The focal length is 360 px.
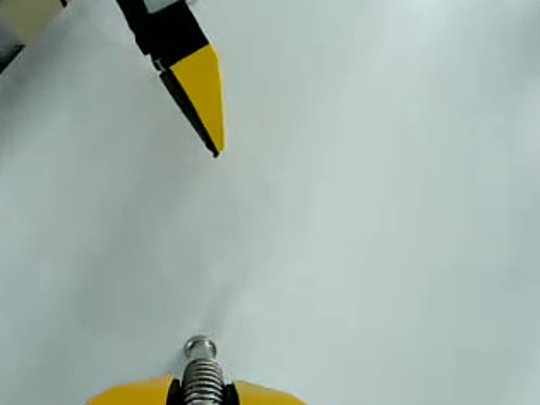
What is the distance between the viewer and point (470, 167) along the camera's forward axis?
0.25m

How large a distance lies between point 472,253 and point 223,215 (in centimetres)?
17.9

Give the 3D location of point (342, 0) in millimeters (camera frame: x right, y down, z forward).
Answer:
(64, -158, 256)

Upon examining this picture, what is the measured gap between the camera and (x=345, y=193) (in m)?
0.22

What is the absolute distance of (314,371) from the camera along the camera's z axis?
0.633ft

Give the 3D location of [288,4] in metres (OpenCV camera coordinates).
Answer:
(0.020, -0.146, 0.243)

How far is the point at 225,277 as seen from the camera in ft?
0.63

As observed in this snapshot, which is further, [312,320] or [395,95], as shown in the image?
[395,95]

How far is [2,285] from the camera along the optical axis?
0.16m

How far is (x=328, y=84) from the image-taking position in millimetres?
233

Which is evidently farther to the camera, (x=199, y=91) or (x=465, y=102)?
(x=465, y=102)

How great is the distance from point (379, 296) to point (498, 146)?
16.9 centimetres

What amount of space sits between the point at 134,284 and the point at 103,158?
0.07m

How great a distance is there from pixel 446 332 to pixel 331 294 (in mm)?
94

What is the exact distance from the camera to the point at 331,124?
0.23 metres

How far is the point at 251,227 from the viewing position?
202 millimetres

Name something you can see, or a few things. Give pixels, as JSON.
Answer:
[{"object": "metal pin", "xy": [198, 349]}]

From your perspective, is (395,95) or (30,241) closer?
(30,241)
